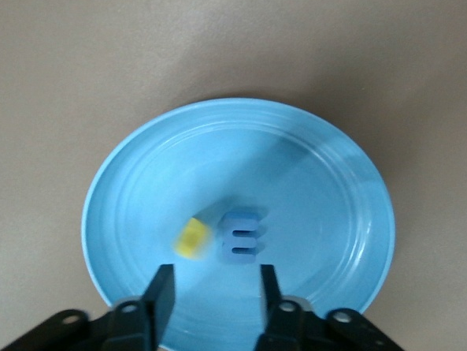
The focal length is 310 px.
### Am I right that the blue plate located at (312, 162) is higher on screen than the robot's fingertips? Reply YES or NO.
YES.

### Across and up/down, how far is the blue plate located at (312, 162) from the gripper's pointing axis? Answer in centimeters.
The gripper should go 5.7 centimeters to the right and 6.2 centimeters up.

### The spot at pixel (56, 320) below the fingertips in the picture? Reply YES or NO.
YES.

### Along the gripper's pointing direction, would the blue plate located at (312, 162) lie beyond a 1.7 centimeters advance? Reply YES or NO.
YES.

